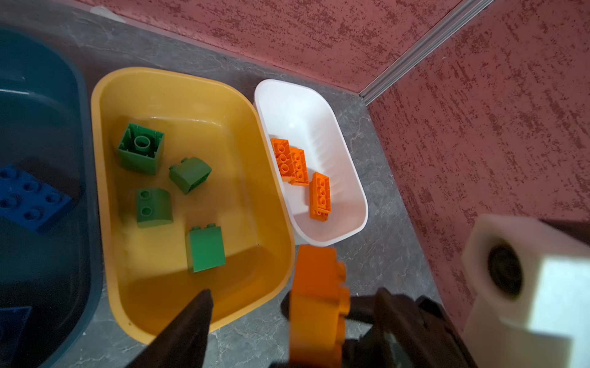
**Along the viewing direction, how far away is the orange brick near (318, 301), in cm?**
Roughly 8.2 cm.

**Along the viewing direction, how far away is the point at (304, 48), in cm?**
Roughly 45.1 cm.

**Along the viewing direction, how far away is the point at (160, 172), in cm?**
Roughly 24.4 cm.

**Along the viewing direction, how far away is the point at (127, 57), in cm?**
Roughly 27.2 cm.

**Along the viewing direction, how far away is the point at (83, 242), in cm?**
Roughly 18.6 cm.

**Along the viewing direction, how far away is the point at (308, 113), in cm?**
Roughly 40.2 cm.

